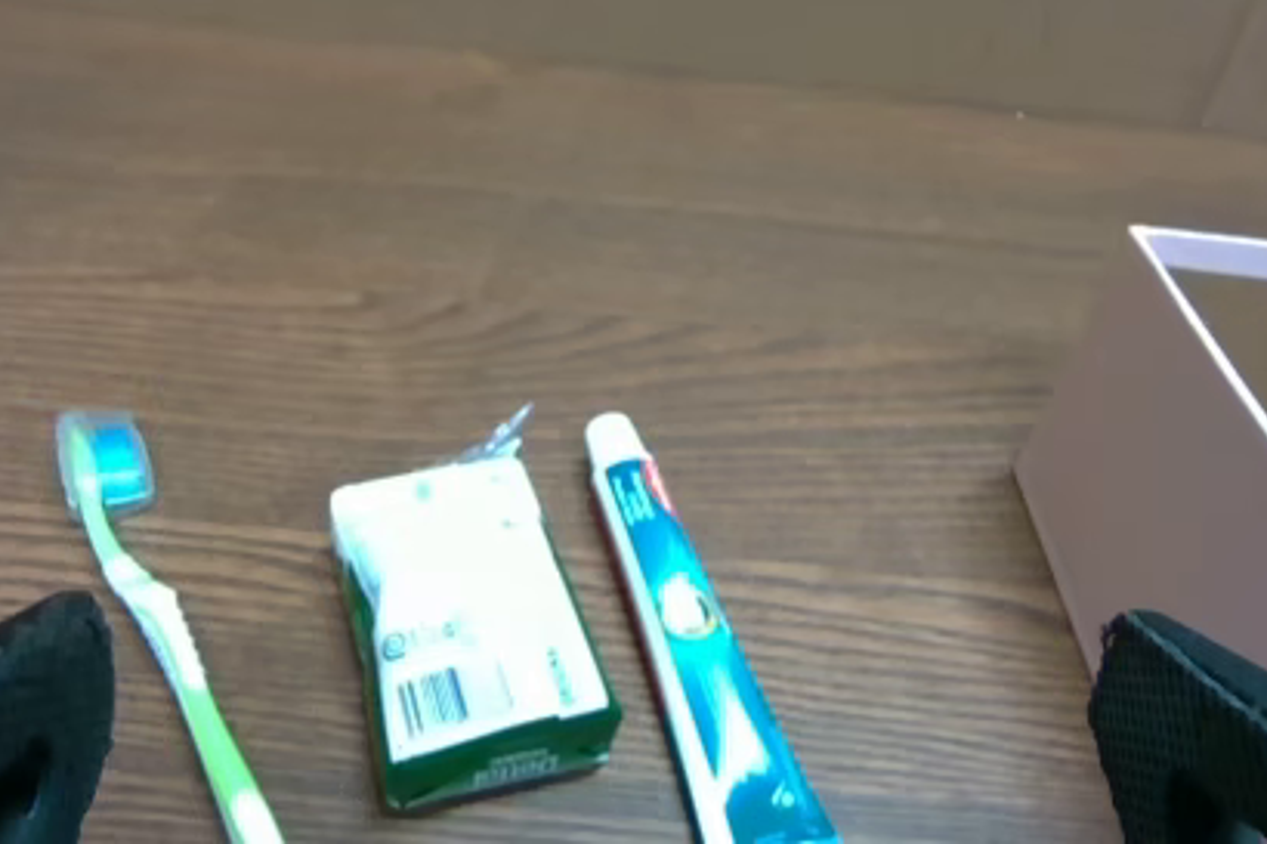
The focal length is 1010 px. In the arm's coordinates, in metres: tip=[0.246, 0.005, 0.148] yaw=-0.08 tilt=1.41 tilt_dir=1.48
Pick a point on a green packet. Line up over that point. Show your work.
Green packet: pixel (495, 715)
Where the gripper would land: below the picture
Offset right in the picture ≈ -0.010 m
Offset up in the picture ≈ 0.072 m
Picture right, in the arm's axes = (cos(yaw), sin(yaw)) = (cos(-0.08), sin(-0.08)) = (0.997, -0.080)
Picture up, in the arm's axes = (-sin(yaw), cos(yaw)) = (0.080, 0.997)
Move = offset right × picture right + offset up × picture up = -0.010 × (0.997, -0.080) + 0.072 × (0.080, 0.997) = (-0.004, 0.073) m
New position = tip + move = (0.246, 0.005) + (-0.004, 0.073) = (0.242, 0.078) m
Distance to move = √((-0.004)² + 0.073²) = 0.073 m
Already lined up (within 0.02 m)? 0.073 ≥ 0.02, so no
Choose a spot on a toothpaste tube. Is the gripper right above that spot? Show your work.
Toothpaste tube: pixel (703, 678)
Where the gripper would land: below the picture
Offset right in the picture ≈ 0.042 m
Offset up in the picture ≈ 0.095 m
Picture right, in the arm's axes = (cos(yaw), sin(yaw)) = (cos(-0.08), sin(-0.08)) = (0.997, -0.080)
Picture up, in the arm's axes = (-sin(yaw), cos(yaw)) = (0.080, 0.997)
Move = offset right × picture right + offset up × picture up = 0.042 × (0.997, -0.080) + 0.095 × (0.080, 0.997) = (0.049, 0.091) m
New position = tip + move = (0.246, 0.005) + (0.049, 0.091) = (0.295, 0.096) m
Distance to move = √(0.049² + 0.091²) = 0.103 m
Lined up (within 0.02 m)? 0.103 ≥ 0.02, so no
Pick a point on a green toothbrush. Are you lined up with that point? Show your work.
Green toothbrush: pixel (103, 456)
Where the gripper would land: below the picture
Offset right in the picture ≈ -0.136 m
Offset up in the picture ≈ 0.159 m
Picture right, in the arm's axes = (cos(yaw), sin(yaw)) = (cos(-0.08), sin(-0.08)) = (0.997, -0.080)
Picture up, in the arm's axes = (-sin(yaw), cos(yaw)) = (0.080, 0.997)
Move = offset right × picture right + offset up × picture up = -0.136 × (0.997, -0.080) + 0.159 × (0.080, 0.997) = (-0.123, 0.169) m
New position = tip + move = (0.246, 0.005) + (-0.123, 0.169) = (0.123, 0.174) m
Distance to move = √((-0.123)² + 0.169²) = 0.209 m
Lined up (within 0.02 m)? 0.209 ≥ 0.02, so no
